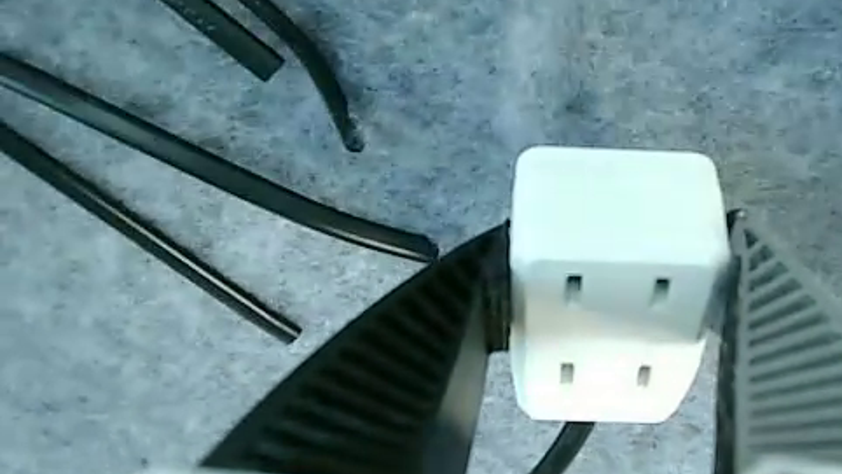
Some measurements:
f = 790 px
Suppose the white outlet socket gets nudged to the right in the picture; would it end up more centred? no
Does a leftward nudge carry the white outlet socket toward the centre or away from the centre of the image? toward the centre
